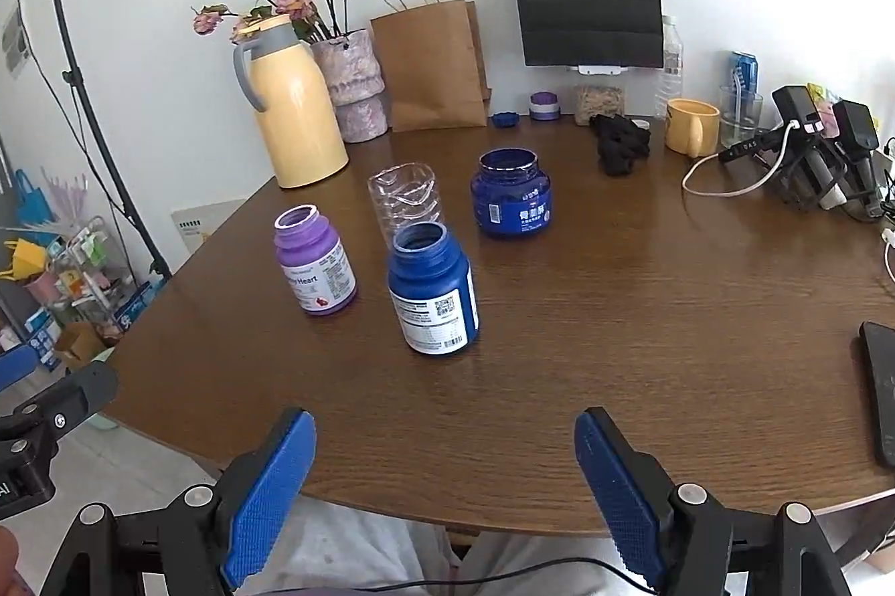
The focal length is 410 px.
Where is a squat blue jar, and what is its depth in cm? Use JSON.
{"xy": [511, 195], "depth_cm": 40.7}
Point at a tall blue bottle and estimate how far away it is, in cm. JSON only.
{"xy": [432, 292], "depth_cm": 29.1}
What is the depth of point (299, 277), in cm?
36.9
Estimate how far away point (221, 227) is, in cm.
63.4
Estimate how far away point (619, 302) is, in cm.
34.8
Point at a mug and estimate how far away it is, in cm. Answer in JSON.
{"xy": [691, 125], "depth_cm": 50.8}
